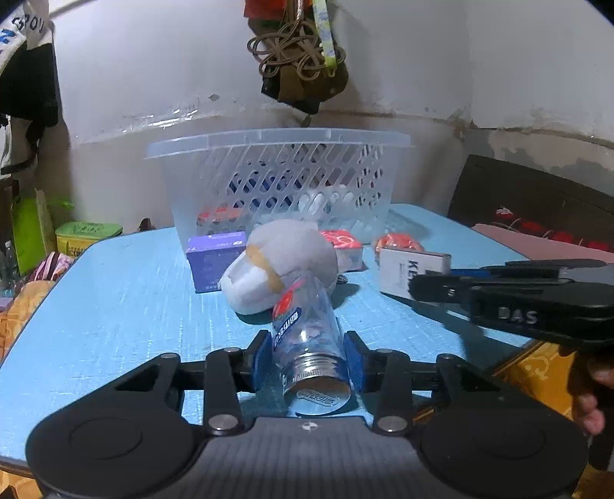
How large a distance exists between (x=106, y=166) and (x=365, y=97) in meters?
1.071

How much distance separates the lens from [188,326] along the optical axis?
0.191 m

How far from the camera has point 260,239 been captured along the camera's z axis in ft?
0.652

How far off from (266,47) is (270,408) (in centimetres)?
98.4

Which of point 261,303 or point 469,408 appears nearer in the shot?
point 469,408

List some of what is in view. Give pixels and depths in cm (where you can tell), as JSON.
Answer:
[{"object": "grey plush toy", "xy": [284, 265], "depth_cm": 18.2}, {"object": "clear plastic bottle", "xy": [307, 326]}, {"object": "blue table", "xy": [115, 307], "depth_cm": 21.1}, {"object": "purple box", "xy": [215, 261], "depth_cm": 22.4}, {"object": "clear perforated basket", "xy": [276, 180]}]

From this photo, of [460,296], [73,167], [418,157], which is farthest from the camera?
[418,157]

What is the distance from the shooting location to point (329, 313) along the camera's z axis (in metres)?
0.151

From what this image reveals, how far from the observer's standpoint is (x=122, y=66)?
0.698 metres

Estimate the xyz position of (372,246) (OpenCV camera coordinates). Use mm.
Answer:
(75, -30, 322)

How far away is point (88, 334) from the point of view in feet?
0.569

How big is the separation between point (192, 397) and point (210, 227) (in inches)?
6.97

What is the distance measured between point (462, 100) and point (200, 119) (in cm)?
121.6

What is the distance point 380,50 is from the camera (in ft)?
2.989

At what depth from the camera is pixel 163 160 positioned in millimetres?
223

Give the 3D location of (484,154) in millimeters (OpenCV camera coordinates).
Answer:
(861, -572, 1103)

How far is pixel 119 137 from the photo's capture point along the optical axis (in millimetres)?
821

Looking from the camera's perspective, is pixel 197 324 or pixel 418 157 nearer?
pixel 197 324
